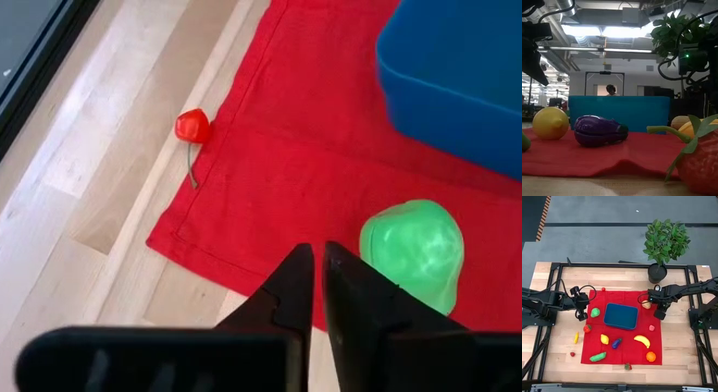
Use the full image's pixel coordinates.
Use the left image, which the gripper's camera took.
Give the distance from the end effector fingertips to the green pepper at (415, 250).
7.4 centimetres
